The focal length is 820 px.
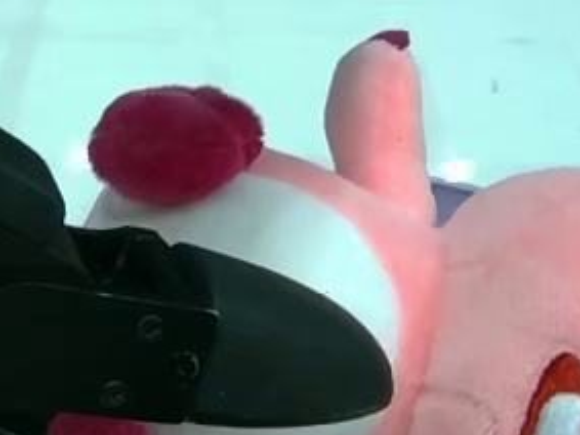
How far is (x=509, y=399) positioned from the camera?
6.03 inches

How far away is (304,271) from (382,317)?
0.017 meters

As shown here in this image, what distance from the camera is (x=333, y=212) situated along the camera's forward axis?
172 mm

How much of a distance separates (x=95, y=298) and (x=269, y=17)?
0.342 metres

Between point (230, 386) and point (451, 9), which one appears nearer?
point (230, 386)

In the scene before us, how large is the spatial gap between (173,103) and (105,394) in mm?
76

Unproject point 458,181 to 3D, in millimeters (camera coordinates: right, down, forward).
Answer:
(68, -15, 340)

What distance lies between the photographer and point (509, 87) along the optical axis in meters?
0.393

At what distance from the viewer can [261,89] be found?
37.0 cm

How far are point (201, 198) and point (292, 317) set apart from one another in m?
0.056

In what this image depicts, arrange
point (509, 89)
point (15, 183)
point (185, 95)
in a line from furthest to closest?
point (509, 89) > point (185, 95) > point (15, 183)

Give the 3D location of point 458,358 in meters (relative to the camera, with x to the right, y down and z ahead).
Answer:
(0.031, 0.026, 0.161)

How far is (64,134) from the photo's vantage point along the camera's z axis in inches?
12.94

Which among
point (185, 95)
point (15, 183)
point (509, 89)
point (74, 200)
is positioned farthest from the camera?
point (509, 89)

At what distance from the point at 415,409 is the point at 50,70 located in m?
0.261

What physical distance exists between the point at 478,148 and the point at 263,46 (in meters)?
0.115

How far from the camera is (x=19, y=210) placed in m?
0.091

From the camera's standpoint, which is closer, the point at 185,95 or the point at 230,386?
the point at 230,386

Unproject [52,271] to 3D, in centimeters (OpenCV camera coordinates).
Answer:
(-2.7, 0.6, 9.1)

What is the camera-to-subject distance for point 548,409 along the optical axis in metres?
0.150

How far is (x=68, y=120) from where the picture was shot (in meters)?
0.336

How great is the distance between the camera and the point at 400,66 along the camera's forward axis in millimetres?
212

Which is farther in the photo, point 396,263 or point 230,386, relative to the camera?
point 396,263
